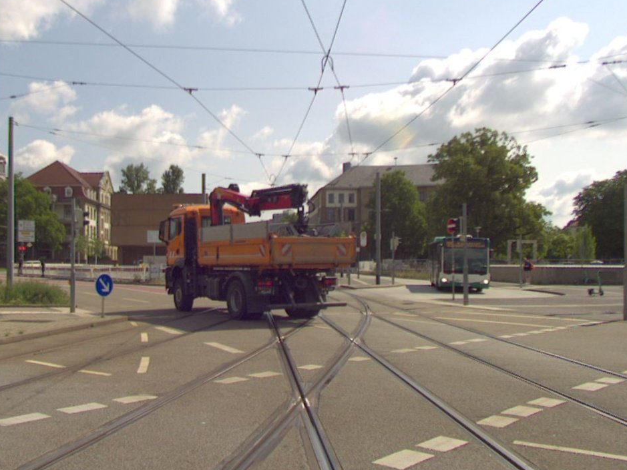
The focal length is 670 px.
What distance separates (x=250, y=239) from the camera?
16.9 metres

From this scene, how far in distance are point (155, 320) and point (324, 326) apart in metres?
4.67

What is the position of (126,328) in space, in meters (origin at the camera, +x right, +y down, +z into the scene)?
(-4.44, 2.16, 15.35)

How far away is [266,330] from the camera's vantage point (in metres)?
15.3

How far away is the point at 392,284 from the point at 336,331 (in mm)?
31448

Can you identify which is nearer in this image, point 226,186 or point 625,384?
point 625,384

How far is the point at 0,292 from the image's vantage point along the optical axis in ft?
73.3

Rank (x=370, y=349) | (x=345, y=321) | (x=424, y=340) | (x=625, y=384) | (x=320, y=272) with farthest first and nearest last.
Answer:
1. (x=345, y=321)
2. (x=320, y=272)
3. (x=424, y=340)
4. (x=370, y=349)
5. (x=625, y=384)

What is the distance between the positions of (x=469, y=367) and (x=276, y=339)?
4640mm

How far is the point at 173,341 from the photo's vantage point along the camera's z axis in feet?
41.1

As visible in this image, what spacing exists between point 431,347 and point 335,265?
4394 millimetres

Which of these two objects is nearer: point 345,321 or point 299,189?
point 299,189

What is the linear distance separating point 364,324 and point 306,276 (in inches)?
90.9

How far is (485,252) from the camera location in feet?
124

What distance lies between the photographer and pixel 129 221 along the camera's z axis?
59494mm

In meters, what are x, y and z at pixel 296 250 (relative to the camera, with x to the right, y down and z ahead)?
(-0.44, 0.36, 15.91)

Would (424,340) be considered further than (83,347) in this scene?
Yes

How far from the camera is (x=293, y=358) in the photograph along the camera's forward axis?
1059cm

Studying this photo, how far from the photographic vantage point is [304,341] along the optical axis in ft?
43.1

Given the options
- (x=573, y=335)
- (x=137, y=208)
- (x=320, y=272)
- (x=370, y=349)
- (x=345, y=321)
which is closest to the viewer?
(x=370, y=349)

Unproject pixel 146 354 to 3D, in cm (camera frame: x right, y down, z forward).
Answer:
(-272, 191, 1058)

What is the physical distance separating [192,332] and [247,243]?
10.7ft

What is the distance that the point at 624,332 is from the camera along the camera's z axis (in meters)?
16.5
